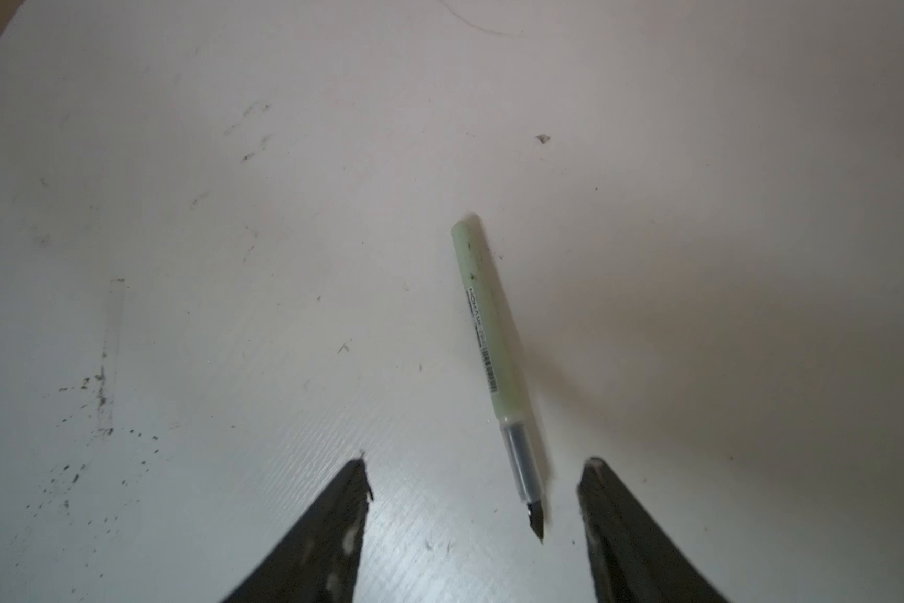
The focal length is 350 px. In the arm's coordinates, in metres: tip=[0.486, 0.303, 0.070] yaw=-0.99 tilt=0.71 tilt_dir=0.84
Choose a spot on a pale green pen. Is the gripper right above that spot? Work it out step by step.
Pale green pen: pixel (508, 400)
Where the gripper would land: (500, 440)
Offset right in the image ≈ 0.003 m
Offset up in the image ≈ 0.016 m
Image right, in the arm's axes = (cos(yaw), sin(yaw)) = (cos(-0.99), sin(-0.99)) = (0.549, -0.836)
Image up, in the arm's axes = (-sin(yaw), cos(yaw)) = (0.836, 0.549)
Move = offset right · image right + offset up · image up = 0.003 · (0.549, -0.836) + 0.016 · (0.836, 0.549) = (0.015, 0.006) m
Goal = tip + move = (0.486, 0.303) + (0.015, 0.006) = (0.501, 0.309) m
Length of the move = √(0.015² + 0.006²) = 0.016 m
Lined up (within 0.02 m)? 0.016 < 0.02, so yes
